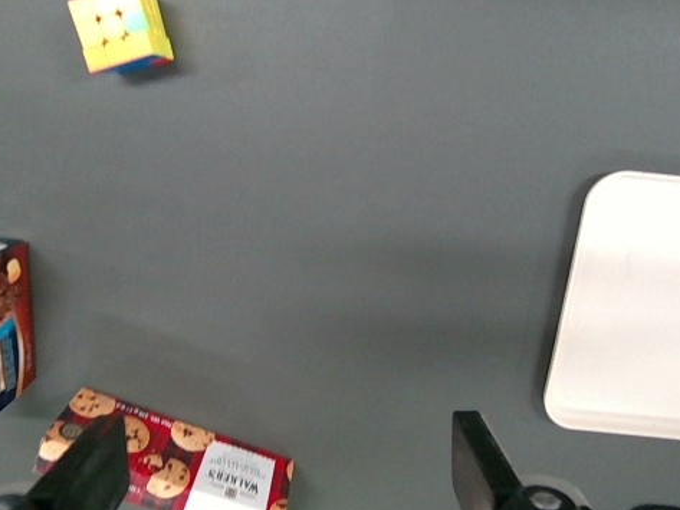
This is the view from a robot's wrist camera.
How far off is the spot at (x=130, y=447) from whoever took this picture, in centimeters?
About 54.4 cm.
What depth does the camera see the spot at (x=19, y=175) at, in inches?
About 20.7 in.
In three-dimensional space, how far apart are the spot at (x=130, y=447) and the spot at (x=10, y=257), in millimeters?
About 216 mm.
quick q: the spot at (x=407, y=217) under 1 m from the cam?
Yes.
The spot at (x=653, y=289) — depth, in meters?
About 0.553 m.
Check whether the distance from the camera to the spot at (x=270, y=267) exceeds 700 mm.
No.
